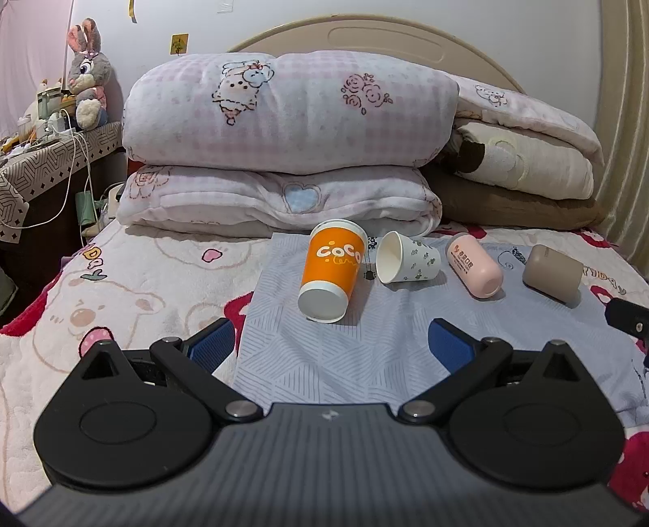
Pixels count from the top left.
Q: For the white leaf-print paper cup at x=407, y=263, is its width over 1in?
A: Yes.
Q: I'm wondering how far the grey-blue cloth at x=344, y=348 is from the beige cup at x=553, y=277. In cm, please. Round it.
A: 36cm.
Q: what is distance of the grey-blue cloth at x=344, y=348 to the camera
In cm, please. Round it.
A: 33cm.
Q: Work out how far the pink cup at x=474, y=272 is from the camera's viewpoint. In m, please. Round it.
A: 0.41m.
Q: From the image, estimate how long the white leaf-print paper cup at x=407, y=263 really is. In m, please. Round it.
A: 0.10m.
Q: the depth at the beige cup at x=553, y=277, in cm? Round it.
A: 40cm.
